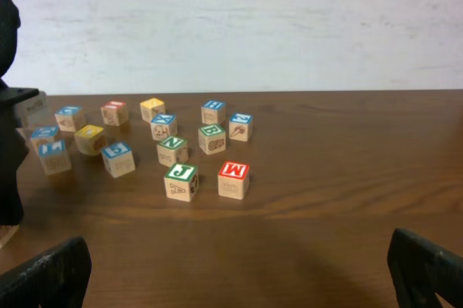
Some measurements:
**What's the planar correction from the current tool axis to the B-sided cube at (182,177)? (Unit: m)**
Left 0.057 m, down 0.090 m.

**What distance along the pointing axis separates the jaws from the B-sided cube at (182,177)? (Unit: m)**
0.214 m.

